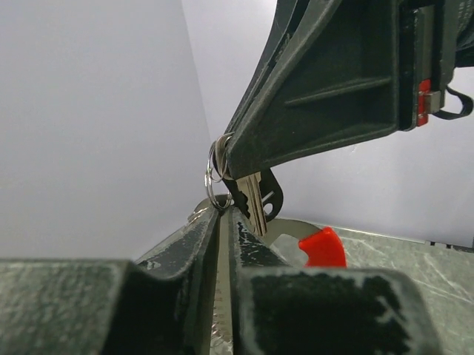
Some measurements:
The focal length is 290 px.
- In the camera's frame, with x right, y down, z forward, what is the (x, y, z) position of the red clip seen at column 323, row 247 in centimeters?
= 4.6, 3.6, 15.5
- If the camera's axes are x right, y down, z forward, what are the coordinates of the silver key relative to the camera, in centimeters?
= 0.5, 0.2, 12.8
